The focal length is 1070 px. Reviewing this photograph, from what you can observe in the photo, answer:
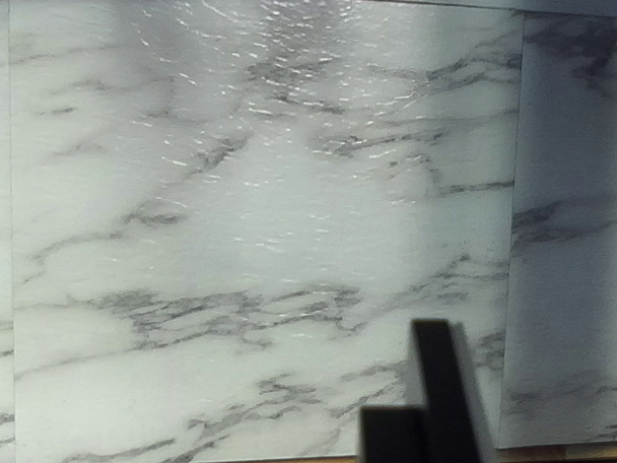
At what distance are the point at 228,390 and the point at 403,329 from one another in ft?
0.38

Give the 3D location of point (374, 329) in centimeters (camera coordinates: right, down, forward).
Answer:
(4.1, 6.1, 65.9)

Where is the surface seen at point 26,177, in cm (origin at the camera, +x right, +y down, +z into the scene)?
(-15.5, -2.9, 59.4)

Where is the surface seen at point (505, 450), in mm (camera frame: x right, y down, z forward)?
(130, 144, 691)

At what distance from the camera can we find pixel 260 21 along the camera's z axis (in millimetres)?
627

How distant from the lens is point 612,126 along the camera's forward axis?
2.286 ft

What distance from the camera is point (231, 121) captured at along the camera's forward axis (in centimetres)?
62.6

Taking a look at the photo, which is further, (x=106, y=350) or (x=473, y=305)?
(x=473, y=305)

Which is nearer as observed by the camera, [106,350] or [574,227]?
[106,350]

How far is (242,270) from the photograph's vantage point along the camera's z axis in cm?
63.3

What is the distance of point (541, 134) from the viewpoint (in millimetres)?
683

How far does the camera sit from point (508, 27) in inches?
26.44

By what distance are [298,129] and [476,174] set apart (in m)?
0.12

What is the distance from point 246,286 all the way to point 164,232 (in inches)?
2.29

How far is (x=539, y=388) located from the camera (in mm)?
695

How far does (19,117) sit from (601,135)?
360mm

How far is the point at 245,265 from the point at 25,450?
0.543ft

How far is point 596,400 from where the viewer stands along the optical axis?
70.8 centimetres

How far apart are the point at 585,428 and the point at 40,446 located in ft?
1.16

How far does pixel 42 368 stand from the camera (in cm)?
60.3
